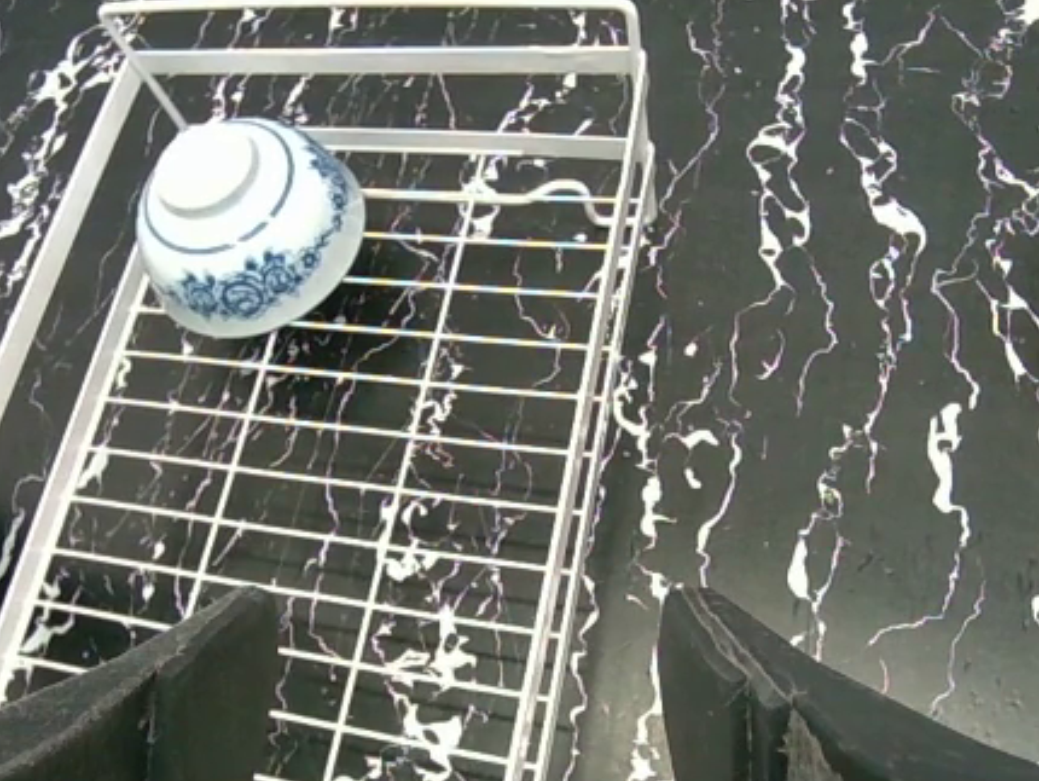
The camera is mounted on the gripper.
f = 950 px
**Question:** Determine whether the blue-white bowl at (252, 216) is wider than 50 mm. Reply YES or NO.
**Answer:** YES

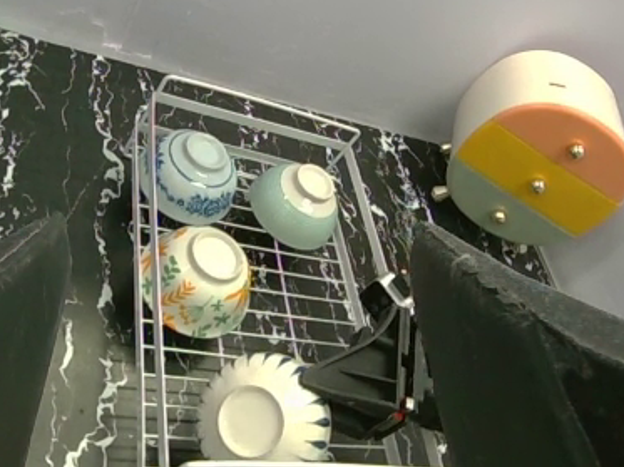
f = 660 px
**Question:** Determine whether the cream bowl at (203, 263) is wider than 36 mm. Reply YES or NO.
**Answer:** YES

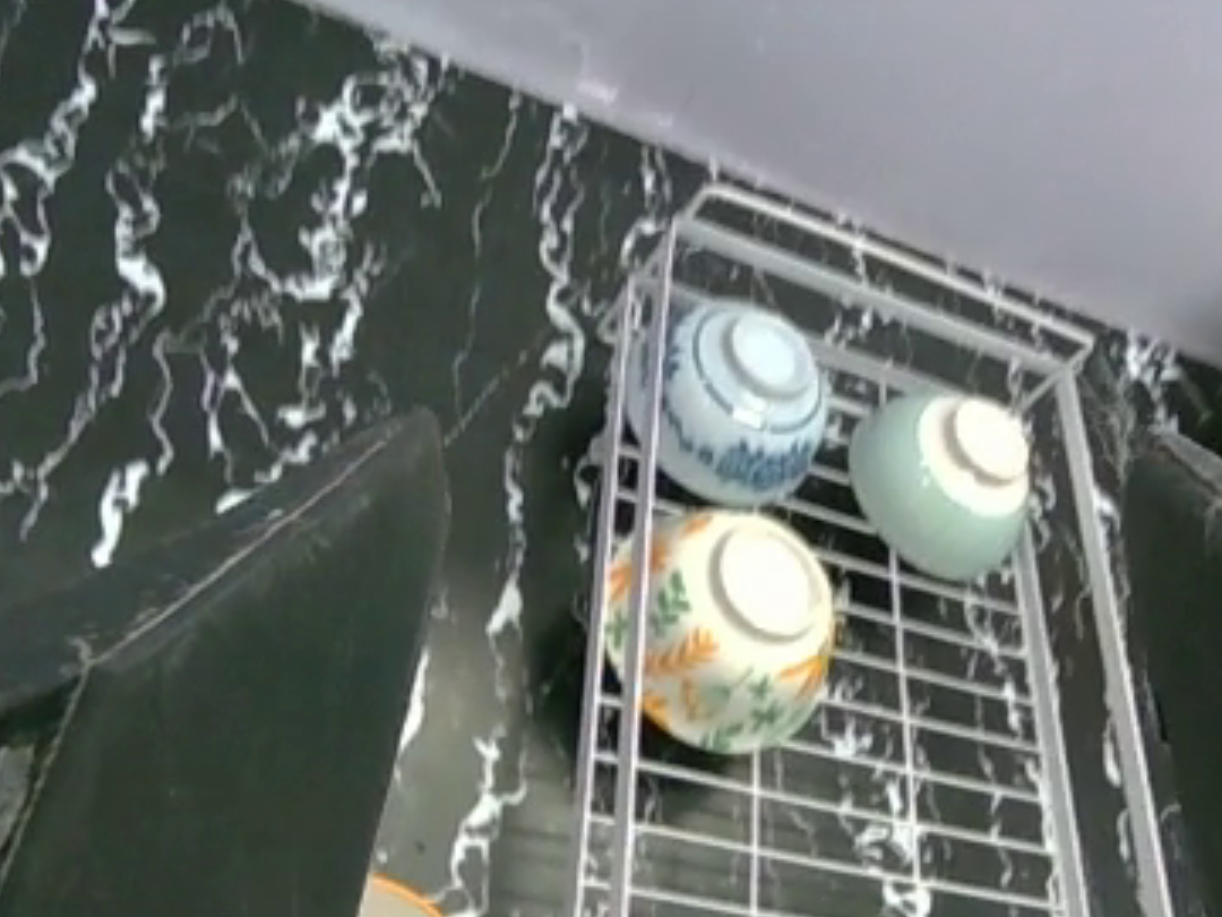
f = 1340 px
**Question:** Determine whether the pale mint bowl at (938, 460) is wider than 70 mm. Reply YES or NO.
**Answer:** YES

